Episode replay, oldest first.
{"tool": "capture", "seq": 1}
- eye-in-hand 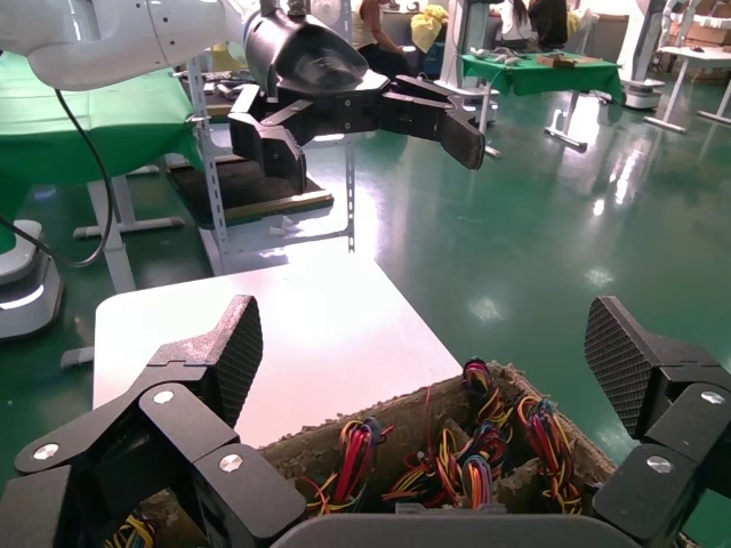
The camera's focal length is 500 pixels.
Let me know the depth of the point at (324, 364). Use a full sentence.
From the look of it, the point at (324, 364) is 3 feet from the camera.
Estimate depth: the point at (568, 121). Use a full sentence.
The range from the camera to the point at (568, 121) is 14 feet.
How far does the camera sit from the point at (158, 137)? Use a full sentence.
The image puts the point at (158, 137) at a depth of 4 feet.
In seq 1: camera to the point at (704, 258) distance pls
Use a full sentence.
Seen from the camera, the point at (704, 258) lies at a depth of 8 feet.
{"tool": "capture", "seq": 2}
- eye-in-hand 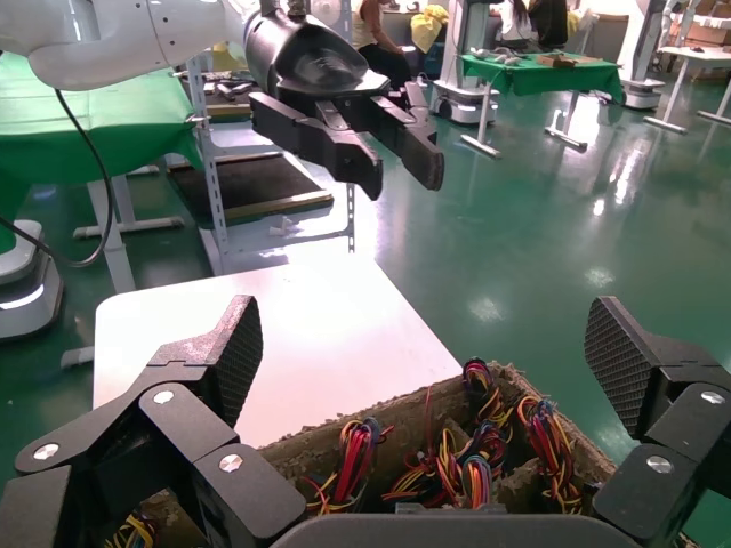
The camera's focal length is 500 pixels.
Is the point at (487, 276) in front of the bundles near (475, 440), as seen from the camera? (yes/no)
No.
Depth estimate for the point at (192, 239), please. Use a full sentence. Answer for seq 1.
Looking through the camera, the point at (192, 239) is about 8 feet away.
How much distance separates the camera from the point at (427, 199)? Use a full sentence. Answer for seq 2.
The point at (427, 199) lies at roughly 10 feet from the camera.
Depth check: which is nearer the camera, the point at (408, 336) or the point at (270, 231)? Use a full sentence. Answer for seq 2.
Of the point at (408, 336) and the point at (270, 231), the camera is closer to the point at (408, 336).
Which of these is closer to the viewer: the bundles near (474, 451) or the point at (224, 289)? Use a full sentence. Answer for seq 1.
Depth-wise, of the bundles near (474, 451) and the point at (224, 289), the nearer is the bundles near (474, 451).
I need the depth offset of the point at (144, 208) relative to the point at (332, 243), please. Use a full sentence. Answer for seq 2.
The camera's distance to the point at (144, 208) is greater than its distance to the point at (332, 243) by 3 feet.
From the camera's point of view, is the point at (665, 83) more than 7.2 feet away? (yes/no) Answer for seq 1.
Yes.
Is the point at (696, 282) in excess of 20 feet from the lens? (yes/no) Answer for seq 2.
No.
